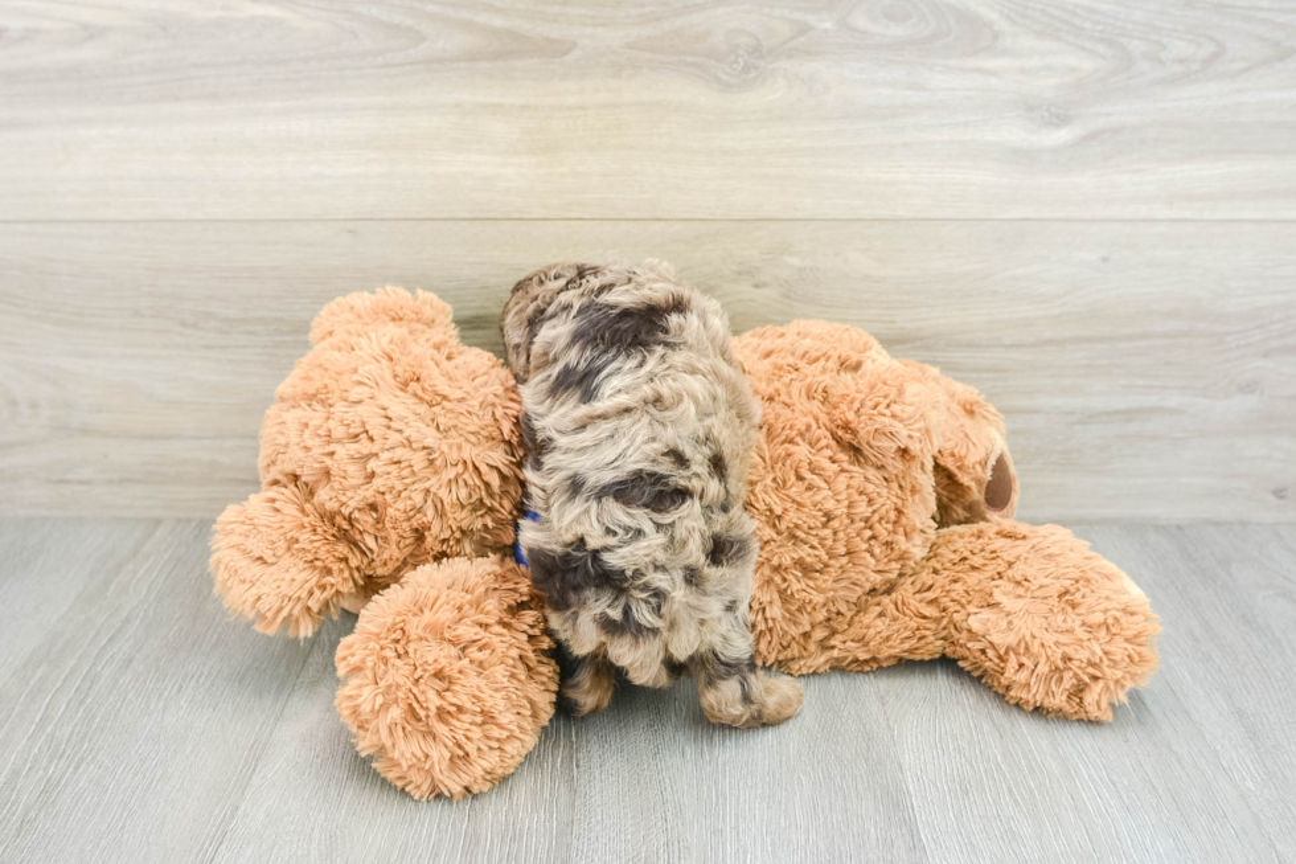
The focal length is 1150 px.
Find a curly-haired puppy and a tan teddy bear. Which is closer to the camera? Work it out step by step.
Curly-haired puppy: at (642, 486), depth ≈ 52.6 cm
Tan teddy bear: at (813, 500), depth ≈ 60.6 cm
Comparison: 52.6 < 60.6
Closer to the camera: curly-haired puppy
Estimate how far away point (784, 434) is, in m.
0.62
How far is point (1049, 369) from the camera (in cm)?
74.1
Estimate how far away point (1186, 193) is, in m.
0.70
